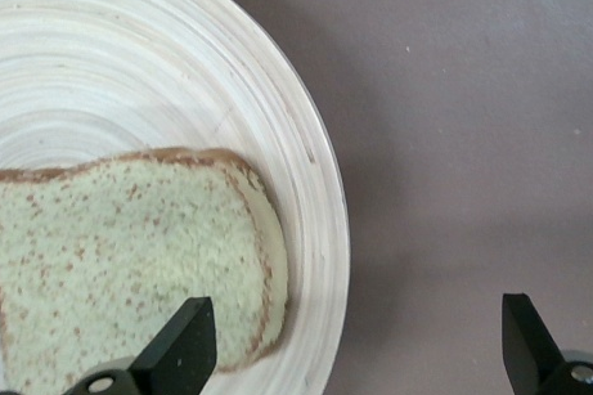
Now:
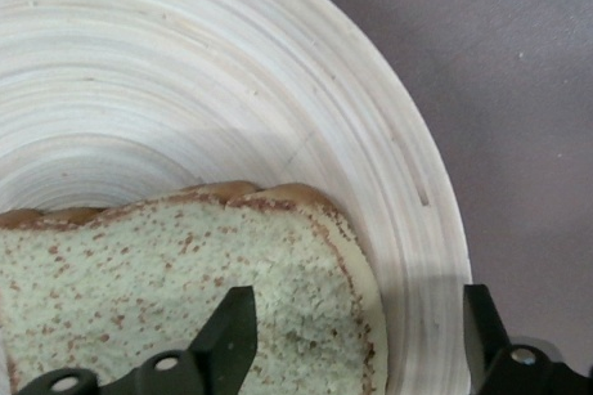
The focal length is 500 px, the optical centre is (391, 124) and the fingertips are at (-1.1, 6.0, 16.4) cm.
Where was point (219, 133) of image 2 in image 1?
[162, 108]
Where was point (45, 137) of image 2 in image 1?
[26, 111]
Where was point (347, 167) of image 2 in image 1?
[257, 134]
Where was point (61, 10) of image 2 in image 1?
[38, 12]
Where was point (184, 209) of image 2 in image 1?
[131, 165]
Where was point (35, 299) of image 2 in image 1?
[15, 236]
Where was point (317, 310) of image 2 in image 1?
[229, 242]
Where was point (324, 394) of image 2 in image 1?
[234, 307]
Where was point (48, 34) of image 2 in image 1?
[28, 30]
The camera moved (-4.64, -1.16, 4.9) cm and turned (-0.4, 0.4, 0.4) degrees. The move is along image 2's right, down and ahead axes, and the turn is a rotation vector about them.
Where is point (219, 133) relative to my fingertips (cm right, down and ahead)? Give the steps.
In image 1: (162, 108)
Lens distortion: small
Corrected for the turn = (162, 108) rotated by (0.4, -0.4, -0.4) degrees = (158, 106)
Parallax in x = 158 − 219 = -61 px
Pixels from centre = 158 − 391 = -233 px
Depth = (focal length × move right − pixels from centre × move ahead) / parallax = (500 × (-4.64) − (-233) × 4.9) / (-61) = (-2320 − (-1141.7)) / (-61) = -1178.3 / (-61) = 19.3 cm
Right of the camera = (x − centre x) × depth / focal length = (219 − 391) × 19.3 / 500 = -6.6 cm
Down from the camera = (y − centre y) × depth / focal length = (133 − 124) × 19.3 / 500 = 0.3 cm
From the fingertips = (right, down, depth) − fingertips = (-6.6, 0.3, 19.3) − (-1.1, 6.0, 16.4) = (-5.5, -5.7, 2.9) cm
Between the fingers? no
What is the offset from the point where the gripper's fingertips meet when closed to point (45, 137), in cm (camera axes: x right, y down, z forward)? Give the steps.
In image 1: (26, 111)
Lens distortion: small
Corrected for the turn = (26, 111) rotated by (0.4, -0.4, -0.4) degrees = (20, 110)
Parallax in y = 110 − 137 = -27 px
Pixels from centre = 110 − 124 = -14 px
Depth = (focal length × move down − pixels from centre × move ahead) / parallax = (500 × (-1.16) − (-14) × 4.9) / (-27) = (-580 − (-68.6)) / (-27) = -511.4 / (-27) = 18.9 cm
Right of the camera ≈ -13.3 cm
Down from the camera ≈ 0.5 cm
From the fingertips = (right, down, depth) − fingertips = (-13.3, 0.5, 18.9) − (-1.1, 6.0, 16.4) = (-12.2, -5.5, 2.5) cm
Between the fingers? no
